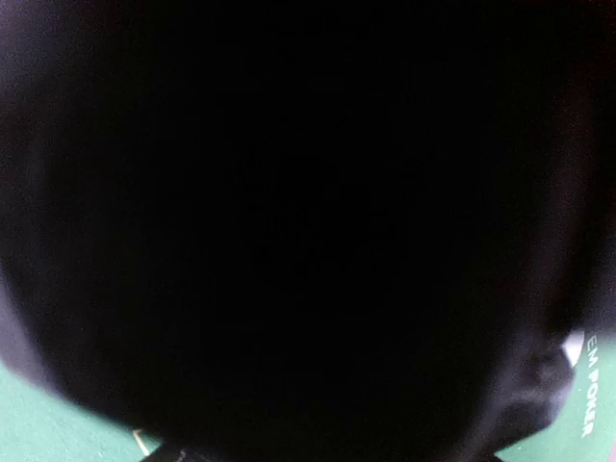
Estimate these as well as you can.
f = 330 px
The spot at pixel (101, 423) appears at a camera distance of 0.090 meters.
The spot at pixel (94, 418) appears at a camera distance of 0.089 meters.
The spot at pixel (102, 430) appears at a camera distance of 0.090 meters.
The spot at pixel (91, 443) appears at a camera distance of 0.088 meters.
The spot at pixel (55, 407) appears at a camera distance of 0.087 meters.
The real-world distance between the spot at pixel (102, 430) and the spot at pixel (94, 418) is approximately 0.006 meters.
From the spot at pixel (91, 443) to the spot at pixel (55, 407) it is 0.020 meters.
